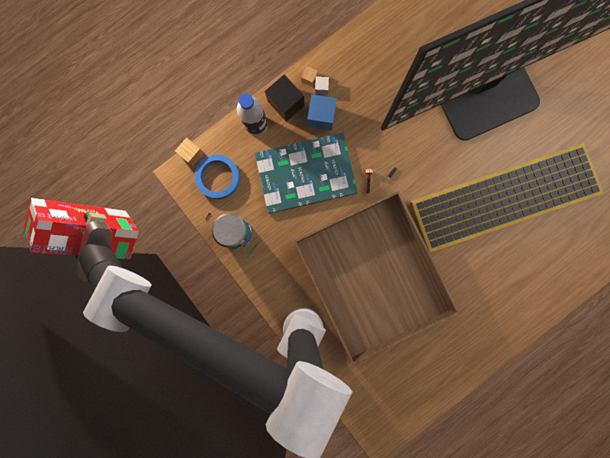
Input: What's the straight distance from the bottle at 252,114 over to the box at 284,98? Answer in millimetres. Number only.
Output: 111
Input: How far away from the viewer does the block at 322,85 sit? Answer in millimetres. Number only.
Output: 1078
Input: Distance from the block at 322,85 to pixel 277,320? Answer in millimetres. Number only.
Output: 567
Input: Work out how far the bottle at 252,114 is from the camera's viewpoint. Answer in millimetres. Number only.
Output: 973
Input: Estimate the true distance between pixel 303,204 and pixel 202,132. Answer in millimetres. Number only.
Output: 994
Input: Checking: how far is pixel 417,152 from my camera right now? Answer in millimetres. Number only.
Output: 1094
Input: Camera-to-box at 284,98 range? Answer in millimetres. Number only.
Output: 1040
